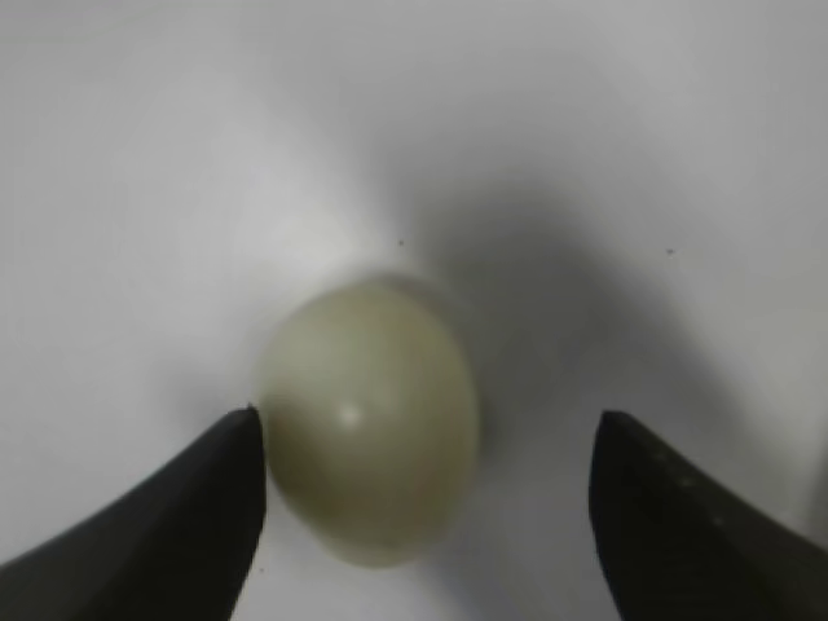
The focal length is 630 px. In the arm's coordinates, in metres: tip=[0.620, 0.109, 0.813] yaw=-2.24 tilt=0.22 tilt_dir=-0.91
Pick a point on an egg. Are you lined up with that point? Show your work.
Egg: pixel (369, 422)
Where the gripper would land: (423, 442)
Error right in the picture ≈ -0.012 m
Error up in the picture ≈ 0.005 m
Picture right, in the arm's axes = (cos(yaw), sin(yaw)) = (cos(-2.24), sin(-2.24)) = (-0.620, -0.784)
Picture up, in the arm's axes = (-sin(yaw), cos(yaw)) = (0.784, -0.620)
Move = error right · picture right + error up · picture up = -0.012 · (-0.620, -0.784) + 0.005 · (0.784, -0.620) = (0.011, 0.006) m
New position = tip + move = (0.620, 0.109) + (0.011, 0.006) = (0.631, 0.115) m
Length of the move = √(0.011² + 0.006²) = 0.013 m
Lined up (within 0.02 m)? 0.013 < 0.02, so yes
